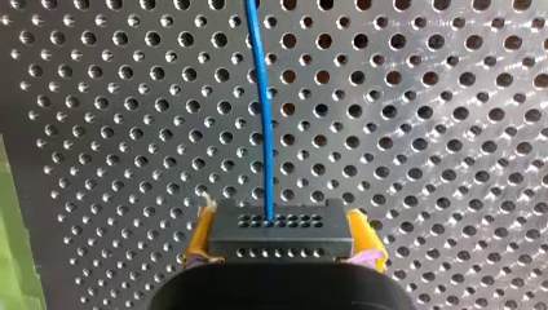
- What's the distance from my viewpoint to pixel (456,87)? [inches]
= 8.8
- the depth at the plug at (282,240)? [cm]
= 10.5
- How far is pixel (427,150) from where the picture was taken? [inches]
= 9.5
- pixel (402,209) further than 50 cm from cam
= nope
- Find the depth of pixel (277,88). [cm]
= 23.5
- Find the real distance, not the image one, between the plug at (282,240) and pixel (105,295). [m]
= 0.275
